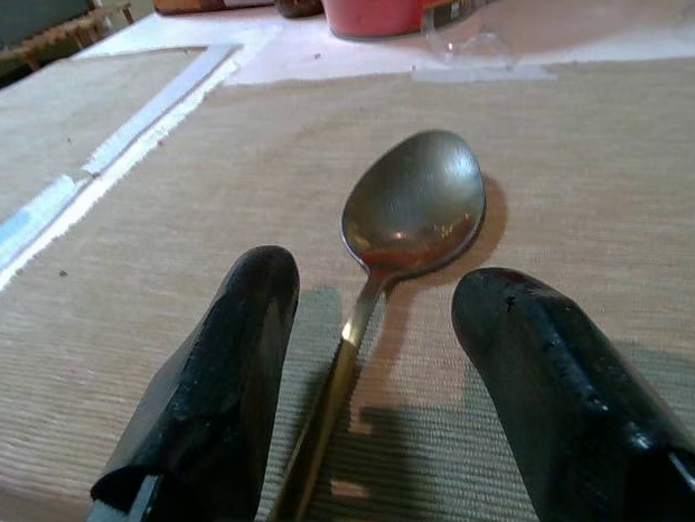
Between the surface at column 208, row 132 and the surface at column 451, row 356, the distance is 179 mm.
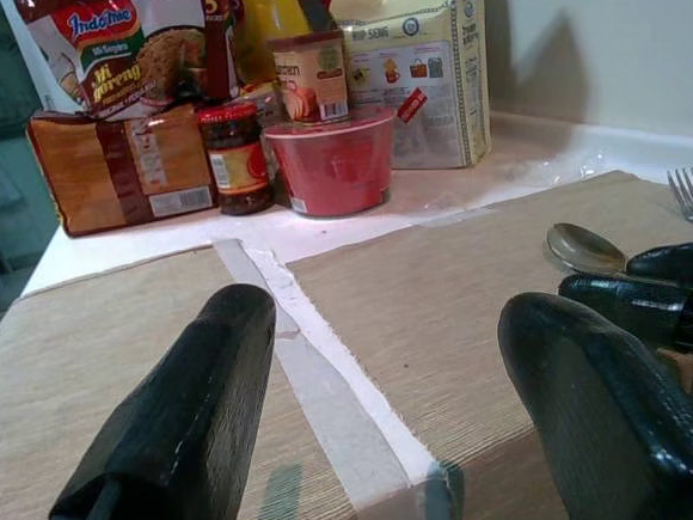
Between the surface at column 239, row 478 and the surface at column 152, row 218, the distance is 518 mm.
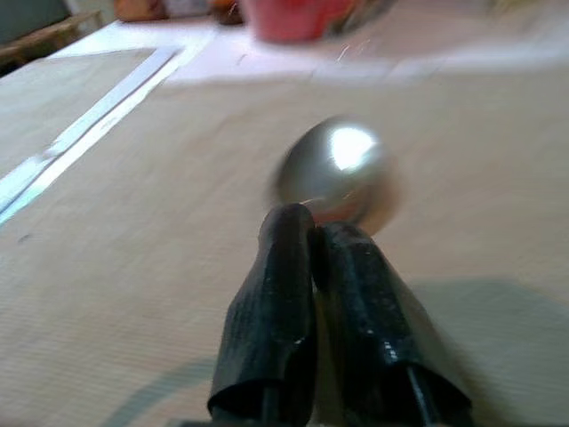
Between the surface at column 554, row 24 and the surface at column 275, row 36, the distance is 207 mm.
